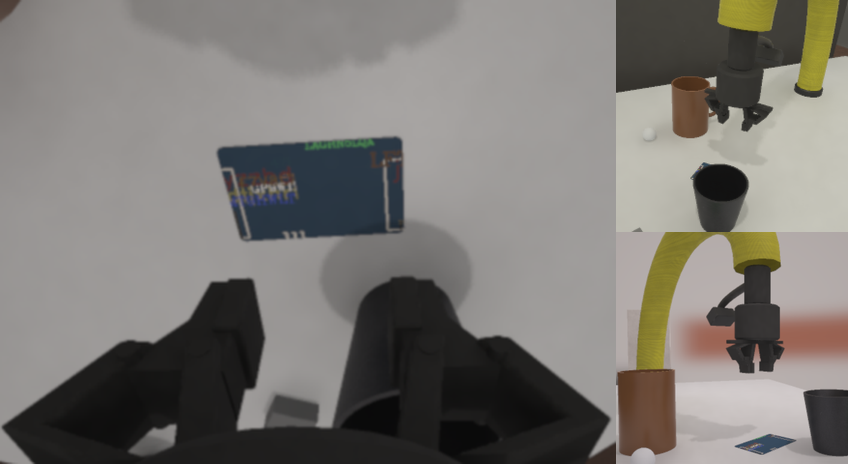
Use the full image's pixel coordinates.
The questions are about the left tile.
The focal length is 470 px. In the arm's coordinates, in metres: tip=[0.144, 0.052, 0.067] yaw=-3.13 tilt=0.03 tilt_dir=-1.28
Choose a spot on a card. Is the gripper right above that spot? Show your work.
Card: pixel (315, 188)
Going straight down, the gripper lands at: (340, 137)
Offset right in the image ≈ -0.013 m
Offset up in the image ≈ -0.026 m
Image right, in the arm's axes = (cos(yaw), sin(yaw)) = (cos(-3.13), sin(-3.13)) = (-1.000, -0.012)
Image up, in the arm's axes = (-sin(yaw), cos(yaw)) = (0.012, -1.000)
Move = offset right × image right + offset up × image up = -0.013 × (-1.000, -0.012) + (-0.026) × (0.012, -1.000) = (0.013, 0.026) m
Goal = tip + move = (0.144, 0.052) + (0.013, 0.026) = (0.157, 0.078) m
Distance to move = √(0.013² + 0.026²) = 0.029 m
Lined up (within 0.02 m)? 0.029 ≥ 0.02, so no
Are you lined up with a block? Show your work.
Block: pixel (291, 414)
Going straight down, the gripper lands at: (340, 137)
Offset right in the image ≈ -0.039 m
Offset up in the image ≈ -0.198 m
Image right, in the arm's axes = (cos(yaw), sin(yaw)) = (cos(-3.13), sin(-3.13)) = (-1.000, -0.012)
Image up, in the arm's axes = (-sin(yaw), cos(yaw)) = (0.012, -1.000)
Move = offset right × image right + offset up × image up = -0.039 × (-1.000, -0.012) + (-0.198) × (0.012, -1.000) = (0.037, 0.198) m
Goal = tip + move = (0.144, 0.052) + (0.037, 0.198) = (0.181, 0.250) m
Distance to move = √(0.037² + 0.198²) = 0.201 m
Lined up (within 0.02 m)? 0.201 ≥ 0.02, so no
